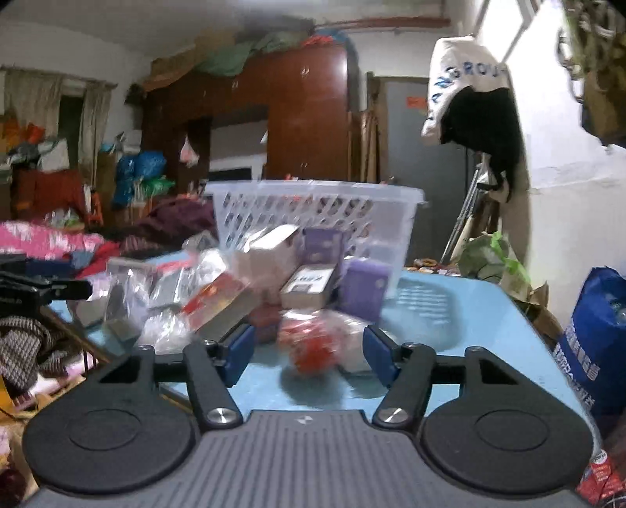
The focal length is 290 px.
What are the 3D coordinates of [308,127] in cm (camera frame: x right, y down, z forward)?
(-0.7, -120.7, 245.6)

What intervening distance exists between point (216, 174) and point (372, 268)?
3.318 metres

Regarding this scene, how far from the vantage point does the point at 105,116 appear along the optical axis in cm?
281.6

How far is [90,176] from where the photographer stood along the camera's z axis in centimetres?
283.4

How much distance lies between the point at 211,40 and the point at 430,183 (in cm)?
297.5

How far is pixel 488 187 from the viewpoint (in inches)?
47.72

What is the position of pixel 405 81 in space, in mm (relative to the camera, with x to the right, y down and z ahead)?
(997, -1860, 2497)

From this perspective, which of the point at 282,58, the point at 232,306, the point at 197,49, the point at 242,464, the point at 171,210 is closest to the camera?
the point at 242,464

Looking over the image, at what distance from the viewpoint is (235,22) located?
2.581 metres

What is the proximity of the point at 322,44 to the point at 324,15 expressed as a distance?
812 millimetres

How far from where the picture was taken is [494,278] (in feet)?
2.970

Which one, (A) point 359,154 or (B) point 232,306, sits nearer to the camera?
(B) point 232,306

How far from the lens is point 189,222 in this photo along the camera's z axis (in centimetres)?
107.2

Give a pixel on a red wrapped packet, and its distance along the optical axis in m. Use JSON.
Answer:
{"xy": [313, 343], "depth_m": 0.174}

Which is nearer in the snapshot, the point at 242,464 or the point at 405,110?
the point at 242,464

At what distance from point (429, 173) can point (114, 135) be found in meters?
3.866

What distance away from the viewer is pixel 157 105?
2979 mm

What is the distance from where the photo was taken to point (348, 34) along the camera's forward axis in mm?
2603
